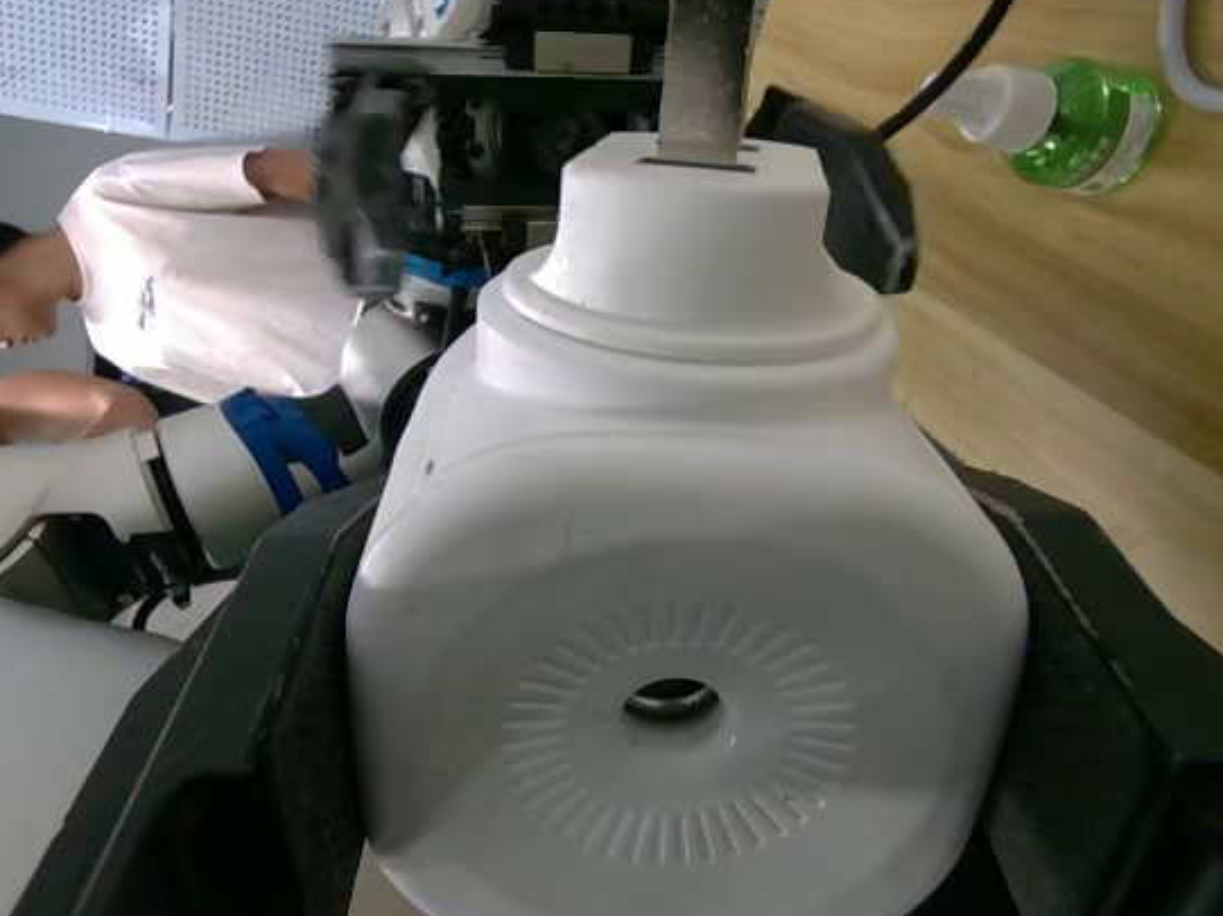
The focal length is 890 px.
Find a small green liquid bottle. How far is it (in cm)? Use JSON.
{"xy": [1074, 125], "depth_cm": 30.4}
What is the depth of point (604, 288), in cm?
6.9
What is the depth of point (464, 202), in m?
0.182
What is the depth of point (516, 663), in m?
0.070
